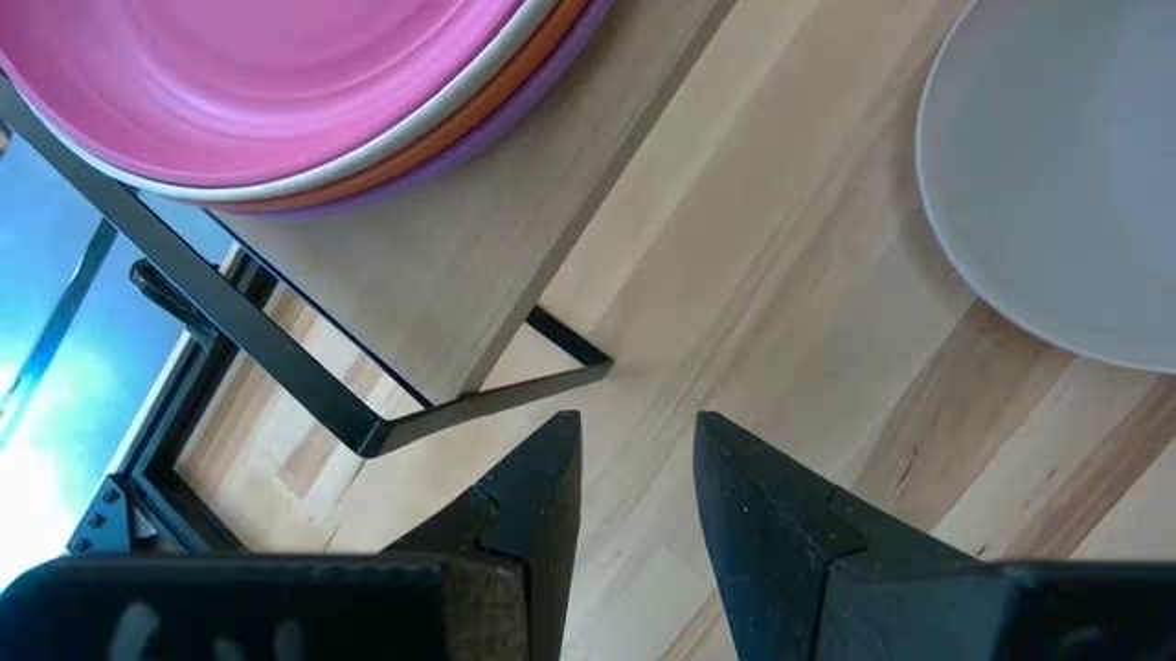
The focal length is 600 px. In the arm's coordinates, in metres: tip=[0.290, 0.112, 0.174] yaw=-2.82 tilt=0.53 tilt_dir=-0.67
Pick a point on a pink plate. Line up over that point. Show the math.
Pink plate: pixel (214, 92)
Where the gripper would land: (733, 408)
Gap right in the picture ≈ -0.103 m
Gap up in the picture ≈ 0.081 m
Picture right, in the arm's axes = (cos(yaw), sin(yaw)) = (cos(-2.82), sin(-2.82)) = (-0.949, -0.316)
Picture up, in the arm's axes = (-sin(yaw), cos(yaw)) = (0.316, -0.949)
Move = gap right × picture right + gap up × picture up = -0.103 × (-0.949, -0.316) + 0.081 × (0.316, -0.949) = (0.123, -0.044) m
Goal = tip + move = (0.290, 0.112) + (0.123, -0.044) = (0.413, 0.068) m
Distance to move = √(0.123² + (-0.044)²) = 0.131 m
Lined up before moving (within 0.02 m)? 0.131 ≥ 0.02, so no
